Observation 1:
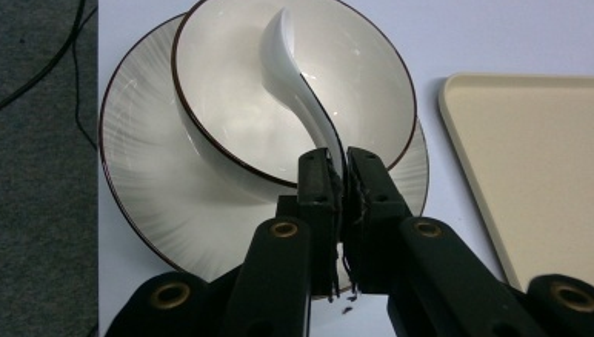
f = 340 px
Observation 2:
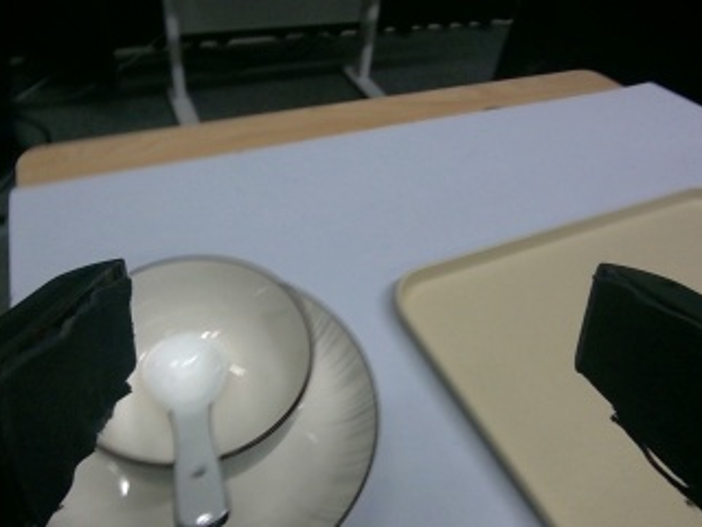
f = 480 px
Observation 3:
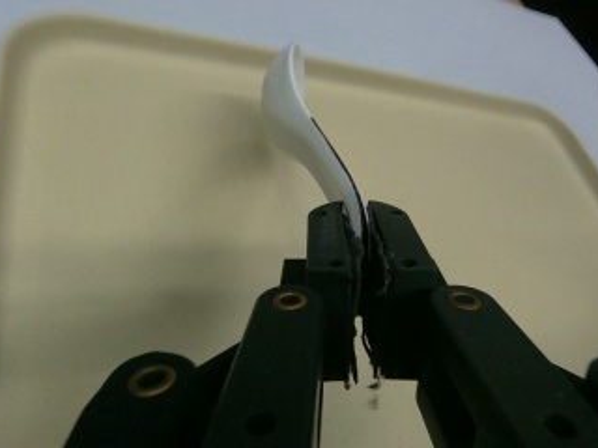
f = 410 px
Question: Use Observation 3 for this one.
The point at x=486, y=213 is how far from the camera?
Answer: 24 centimeters.

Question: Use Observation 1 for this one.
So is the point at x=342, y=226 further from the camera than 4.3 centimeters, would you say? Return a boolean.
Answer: True

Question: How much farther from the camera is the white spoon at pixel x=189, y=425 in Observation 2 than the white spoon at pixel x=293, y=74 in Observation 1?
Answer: 7 centimeters.

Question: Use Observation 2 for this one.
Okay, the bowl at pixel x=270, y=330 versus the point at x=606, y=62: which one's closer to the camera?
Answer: The bowl at pixel x=270, y=330.

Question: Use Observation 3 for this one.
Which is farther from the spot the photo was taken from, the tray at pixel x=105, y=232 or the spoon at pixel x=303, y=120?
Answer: The tray.

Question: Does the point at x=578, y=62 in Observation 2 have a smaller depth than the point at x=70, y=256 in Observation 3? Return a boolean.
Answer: False

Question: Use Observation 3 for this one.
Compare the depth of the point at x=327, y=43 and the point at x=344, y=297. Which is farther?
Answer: The point at x=327, y=43.

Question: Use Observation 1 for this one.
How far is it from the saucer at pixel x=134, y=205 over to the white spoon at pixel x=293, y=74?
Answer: 10 centimeters.

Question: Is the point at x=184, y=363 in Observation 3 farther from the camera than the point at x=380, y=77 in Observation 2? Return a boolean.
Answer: False

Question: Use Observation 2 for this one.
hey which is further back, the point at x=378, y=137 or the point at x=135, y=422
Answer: The point at x=378, y=137.

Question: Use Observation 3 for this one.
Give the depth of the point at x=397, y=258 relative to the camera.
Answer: 8 centimeters.

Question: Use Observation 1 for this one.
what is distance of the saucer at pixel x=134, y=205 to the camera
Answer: 16 centimeters.

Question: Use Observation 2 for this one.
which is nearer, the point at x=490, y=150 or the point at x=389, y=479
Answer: The point at x=389, y=479.

